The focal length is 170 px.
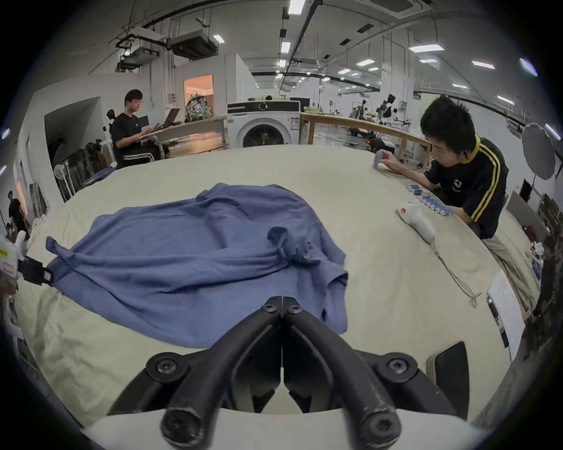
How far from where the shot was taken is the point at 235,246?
24.7 centimetres

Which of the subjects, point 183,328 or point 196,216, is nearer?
point 183,328

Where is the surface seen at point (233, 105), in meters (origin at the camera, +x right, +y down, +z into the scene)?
(-0.377, -0.939, 1.060)

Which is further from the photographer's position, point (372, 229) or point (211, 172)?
point (211, 172)

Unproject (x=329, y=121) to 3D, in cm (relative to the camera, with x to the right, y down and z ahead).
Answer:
(40.3, -87.0, 118.3)

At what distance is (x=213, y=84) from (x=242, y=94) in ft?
4.368

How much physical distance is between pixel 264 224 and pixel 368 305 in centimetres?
21.4

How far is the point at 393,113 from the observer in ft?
8.730

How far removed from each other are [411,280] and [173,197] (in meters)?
0.579

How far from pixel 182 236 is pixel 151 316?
0.526 ft

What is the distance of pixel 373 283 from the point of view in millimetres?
213

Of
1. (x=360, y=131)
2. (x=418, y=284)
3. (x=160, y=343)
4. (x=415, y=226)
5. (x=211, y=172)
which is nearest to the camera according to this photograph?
(x=160, y=343)

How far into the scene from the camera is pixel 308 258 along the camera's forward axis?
22.3 cm

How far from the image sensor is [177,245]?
265 mm

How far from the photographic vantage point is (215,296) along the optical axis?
199mm

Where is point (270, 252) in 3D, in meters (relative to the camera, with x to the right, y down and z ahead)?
(-0.016, 0.041, 0.244)

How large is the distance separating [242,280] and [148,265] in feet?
0.591

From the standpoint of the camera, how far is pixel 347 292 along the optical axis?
0.674 ft

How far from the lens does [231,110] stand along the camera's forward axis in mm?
1081

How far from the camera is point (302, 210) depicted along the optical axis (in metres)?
0.331

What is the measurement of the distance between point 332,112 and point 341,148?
7537 mm

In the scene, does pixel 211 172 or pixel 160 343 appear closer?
pixel 160 343

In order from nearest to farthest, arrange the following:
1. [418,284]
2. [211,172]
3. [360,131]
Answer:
[418,284]
[211,172]
[360,131]
